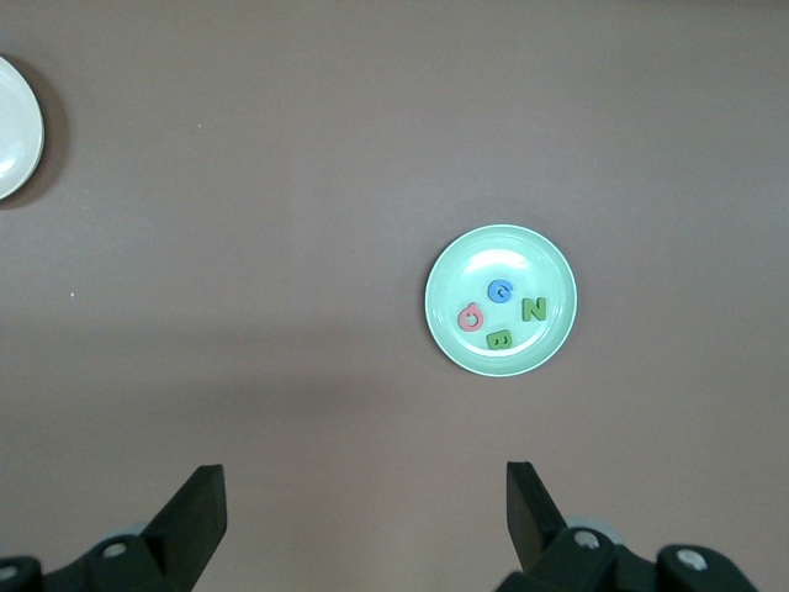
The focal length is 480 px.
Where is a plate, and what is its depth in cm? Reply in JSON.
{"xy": [499, 292], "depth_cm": 63.2}
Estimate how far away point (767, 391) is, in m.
0.65
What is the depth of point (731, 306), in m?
0.64
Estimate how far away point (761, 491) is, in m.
0.67
